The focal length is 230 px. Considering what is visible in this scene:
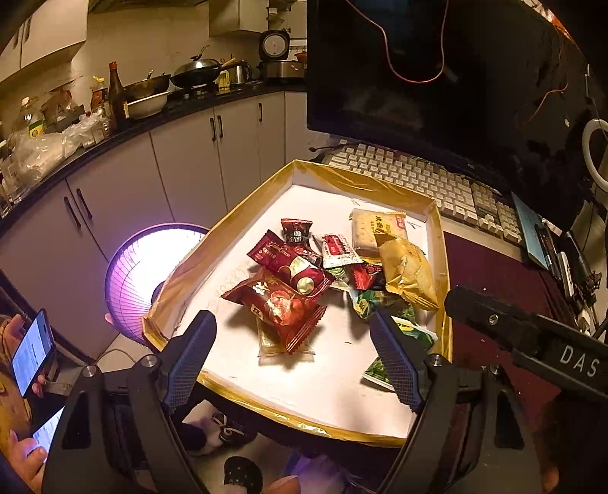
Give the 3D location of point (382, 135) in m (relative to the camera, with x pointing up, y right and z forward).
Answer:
(0.220, 0.173, 0.393)

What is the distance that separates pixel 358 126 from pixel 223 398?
1.530 feet

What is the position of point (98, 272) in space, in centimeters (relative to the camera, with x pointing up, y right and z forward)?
(-9.1, -74.9, 66.3)

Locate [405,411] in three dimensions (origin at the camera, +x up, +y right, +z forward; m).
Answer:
(-0.124, 0.086, 0.131)

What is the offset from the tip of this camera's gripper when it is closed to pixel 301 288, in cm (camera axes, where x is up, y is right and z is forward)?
(0.2, 0.7, 5.7)

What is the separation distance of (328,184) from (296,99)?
1.464m

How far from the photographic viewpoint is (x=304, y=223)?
257 millimetres

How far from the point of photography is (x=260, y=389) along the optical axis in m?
0.147

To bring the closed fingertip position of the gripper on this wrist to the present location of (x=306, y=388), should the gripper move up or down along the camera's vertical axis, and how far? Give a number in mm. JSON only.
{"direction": "down", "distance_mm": 68}

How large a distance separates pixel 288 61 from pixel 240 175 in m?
0.964

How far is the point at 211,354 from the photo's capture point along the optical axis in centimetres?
16.3

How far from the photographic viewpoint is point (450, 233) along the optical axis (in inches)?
11.63

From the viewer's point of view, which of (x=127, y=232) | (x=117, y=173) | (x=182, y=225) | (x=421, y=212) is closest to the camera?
(x=421, y=212)

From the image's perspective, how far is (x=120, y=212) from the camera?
0.699m

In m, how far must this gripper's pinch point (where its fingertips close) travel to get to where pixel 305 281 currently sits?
0.060

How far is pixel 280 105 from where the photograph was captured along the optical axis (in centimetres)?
142.7

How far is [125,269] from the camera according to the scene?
18.03 inches

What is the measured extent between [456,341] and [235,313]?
0.697ft

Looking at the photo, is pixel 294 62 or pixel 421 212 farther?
pixel 294 62

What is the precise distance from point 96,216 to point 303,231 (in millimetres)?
791

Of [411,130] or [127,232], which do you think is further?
[127,232]

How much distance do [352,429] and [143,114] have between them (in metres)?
1.049

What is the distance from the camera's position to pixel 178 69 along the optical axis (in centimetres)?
92.3

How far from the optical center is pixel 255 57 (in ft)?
4.836

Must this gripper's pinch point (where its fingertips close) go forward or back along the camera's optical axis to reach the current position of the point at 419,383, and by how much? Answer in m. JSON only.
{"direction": "back", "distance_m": 0.071}

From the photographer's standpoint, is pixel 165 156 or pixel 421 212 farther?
pixel 165 156

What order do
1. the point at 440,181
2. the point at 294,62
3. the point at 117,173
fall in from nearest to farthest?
the point at 440,181
the point at 117,173
the point at 294,62
